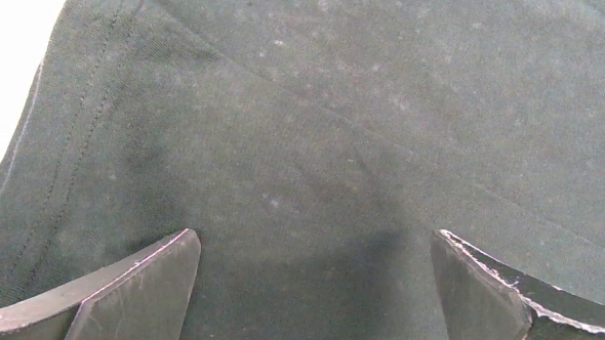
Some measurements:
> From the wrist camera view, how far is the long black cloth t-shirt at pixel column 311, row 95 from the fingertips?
approx. 0.06 m
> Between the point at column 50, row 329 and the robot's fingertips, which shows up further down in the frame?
the point at column 50, row 329
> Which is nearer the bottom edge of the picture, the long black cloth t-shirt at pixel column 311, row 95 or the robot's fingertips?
the robot's fingertips
